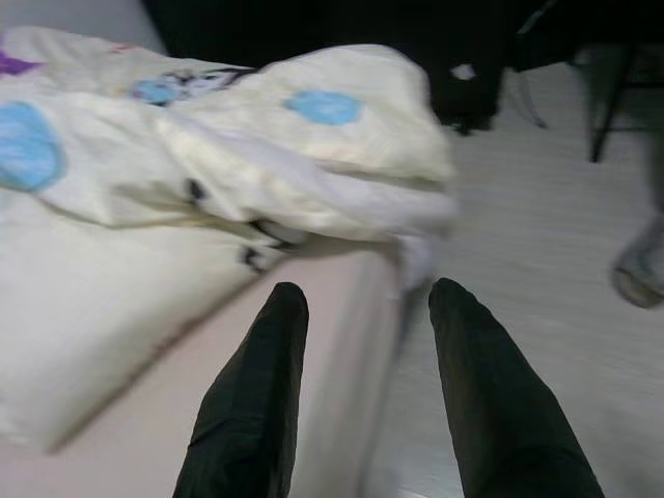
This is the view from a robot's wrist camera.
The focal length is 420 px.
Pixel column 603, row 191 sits 100 centimeters from the camera.
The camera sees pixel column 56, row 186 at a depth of 35 centimeters.
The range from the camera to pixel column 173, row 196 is 35 centimeters.
